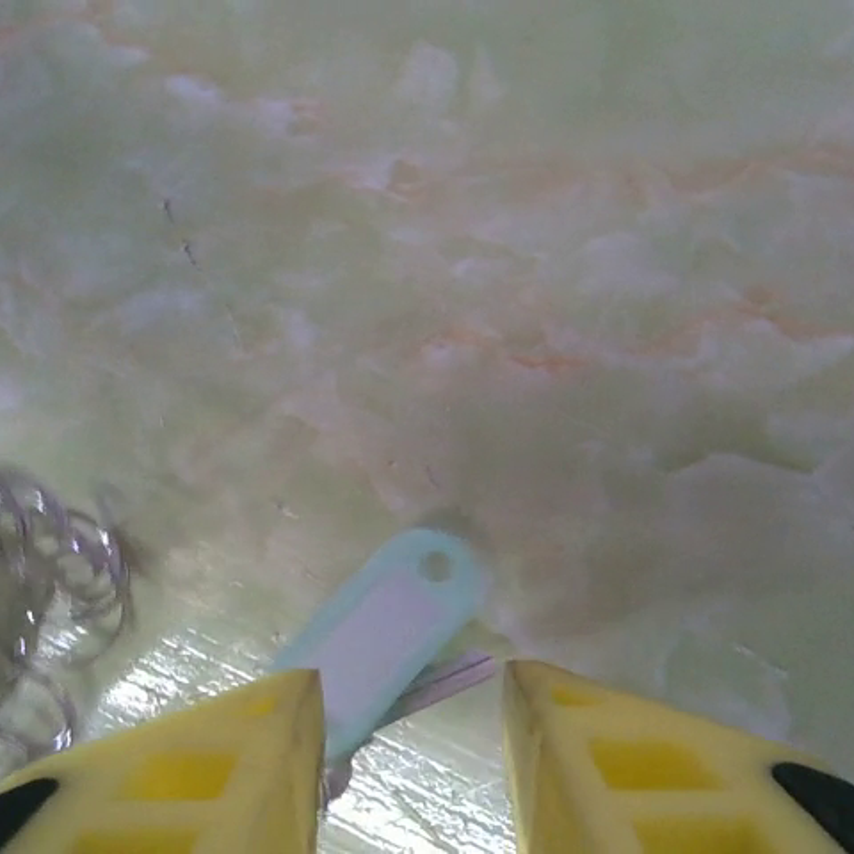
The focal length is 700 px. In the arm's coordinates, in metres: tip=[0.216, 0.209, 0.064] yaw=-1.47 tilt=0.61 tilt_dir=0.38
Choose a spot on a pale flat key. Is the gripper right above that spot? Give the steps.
Pale flat key: pixel (385, 630)
Spot straight below the gripper: (460, 638)
Offset right in the image: about -0.015 m
Offset up in the image: about 0.003 m
Image right, in the arm's axes = (cos(yaw), sin(yaw)) = (cos(-1.47), sin(-1.47)) = (0.101, -0.995)
Image up, in the arm's axes = (-sin(yaw), cos(yaw)) = (0.995, 0.101)
Move = offset right * image right + offset up * image up = -0.015 * (0.101, -0.995) + 0.003 * (0.995, 0.101) = (0.001, 0.015) m
New position = tip + move = (0.216, 0.209) + (0.001, 0.015) = (0.217, 0.224) m
Length of the move = sqrt(0.001^2 + 0.015^2) = 0.015 m
Lined up (within 0.02 m)? 0.015 < 0.02, so yes
